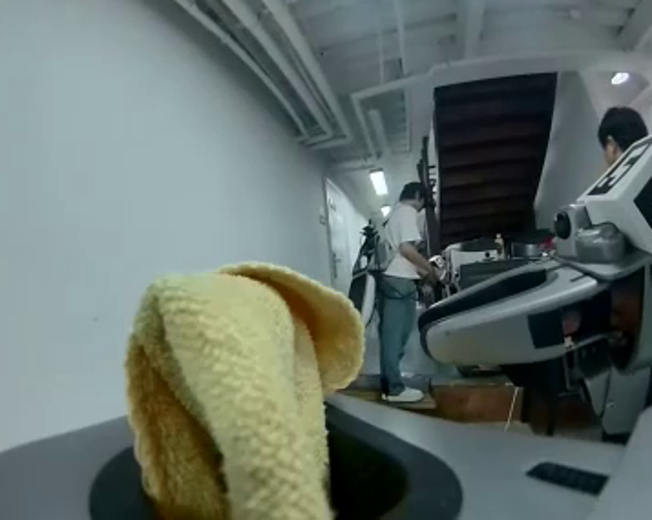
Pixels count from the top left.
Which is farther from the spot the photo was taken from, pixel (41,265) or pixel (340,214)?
pixel (340,214)

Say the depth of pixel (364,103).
2.37 m

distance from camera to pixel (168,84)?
1.02 m

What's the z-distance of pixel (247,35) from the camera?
1.36 m

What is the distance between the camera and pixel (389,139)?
3.30 m

